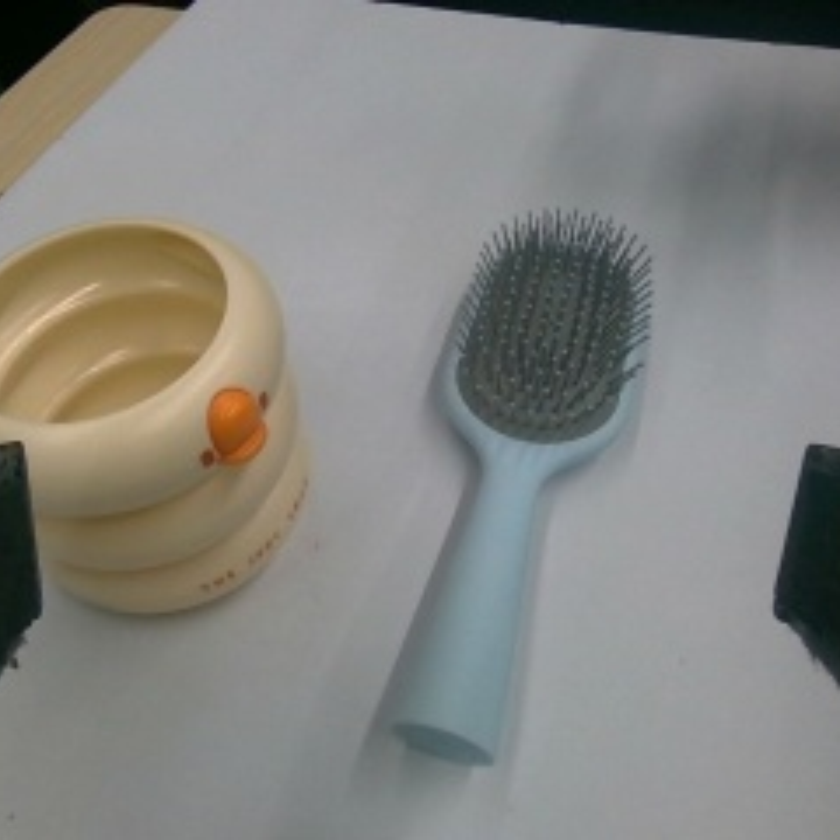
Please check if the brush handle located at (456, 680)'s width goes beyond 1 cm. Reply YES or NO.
YES.
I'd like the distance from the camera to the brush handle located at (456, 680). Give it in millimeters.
216 mm, roughly.
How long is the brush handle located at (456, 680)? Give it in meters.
Best guess, 0.101 m.
